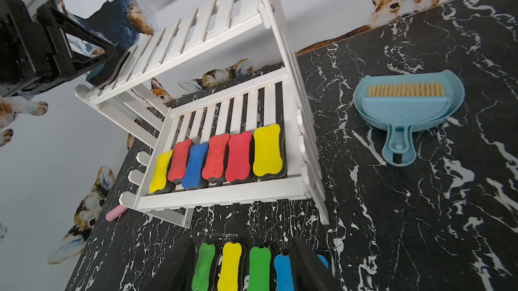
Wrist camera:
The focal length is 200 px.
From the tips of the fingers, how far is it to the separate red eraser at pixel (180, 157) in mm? Approx. 254 mm.
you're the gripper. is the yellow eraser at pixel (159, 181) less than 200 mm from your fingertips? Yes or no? No.
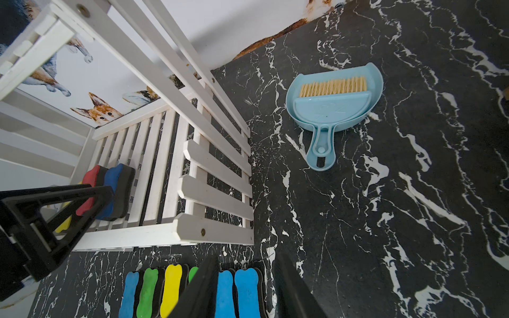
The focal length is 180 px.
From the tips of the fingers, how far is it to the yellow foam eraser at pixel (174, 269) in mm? Approx. 278 mm.
